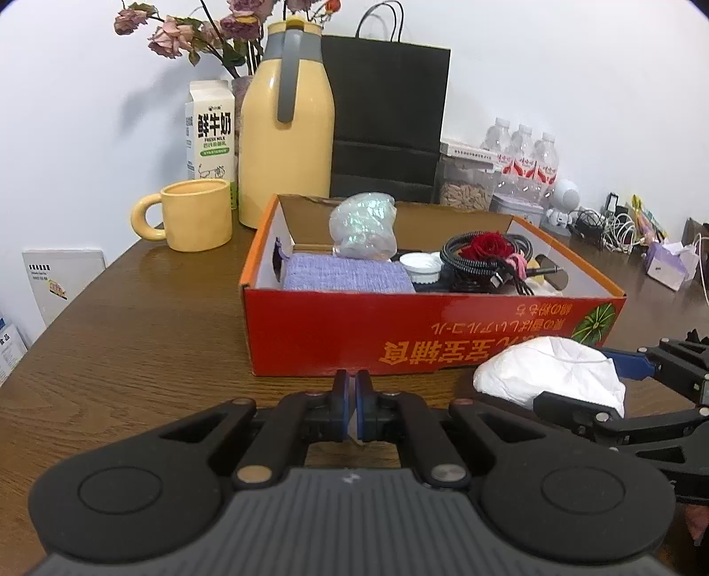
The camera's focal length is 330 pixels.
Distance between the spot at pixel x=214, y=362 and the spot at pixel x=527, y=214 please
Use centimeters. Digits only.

61.4

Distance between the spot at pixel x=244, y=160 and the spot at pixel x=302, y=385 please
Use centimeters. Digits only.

34.7

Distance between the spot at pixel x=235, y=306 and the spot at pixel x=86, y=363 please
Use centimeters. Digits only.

15.0

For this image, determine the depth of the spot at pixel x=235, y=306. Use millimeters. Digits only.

294

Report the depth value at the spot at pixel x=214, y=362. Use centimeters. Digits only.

22.8

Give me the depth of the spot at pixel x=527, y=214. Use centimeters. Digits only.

58.3

